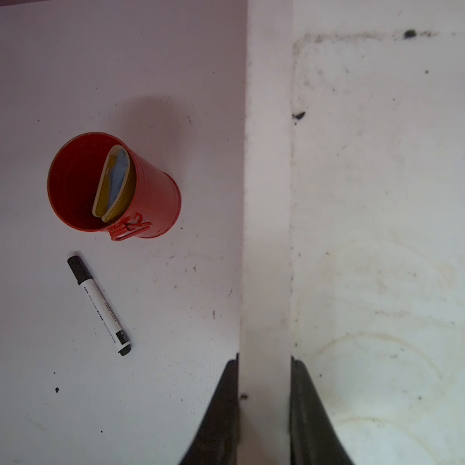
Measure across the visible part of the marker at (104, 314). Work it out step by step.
Actual size ~ 14.9 cm
Opposite edges: (71, 256), (127, 353)
Apparent size = sqrt((127 - 71)**2 + (353 - 256)**2) = 112 px
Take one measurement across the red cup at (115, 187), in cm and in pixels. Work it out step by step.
Actual size ~ 8.8 cm
Opposite edges: (84, 231), (139, 156)
Apparent size = sqrt((139 - 84)**2 + (231 - 156)**2) = 93 px
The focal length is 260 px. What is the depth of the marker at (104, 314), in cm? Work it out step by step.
Depth = focal length * actual size / apparent size = 260 * 14.9 / 112 = 34.6 cm
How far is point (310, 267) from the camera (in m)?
0.102
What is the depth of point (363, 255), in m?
0.103
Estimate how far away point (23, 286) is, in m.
0.377
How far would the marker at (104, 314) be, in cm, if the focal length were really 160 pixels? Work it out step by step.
Depth = focal length * actual size / apparent size = 160 * 14.9 / 112 = 21.3 cm
